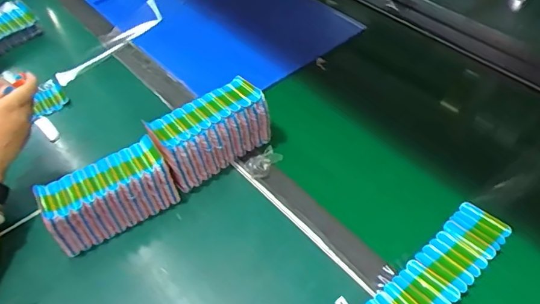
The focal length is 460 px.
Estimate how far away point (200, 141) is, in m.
0.590
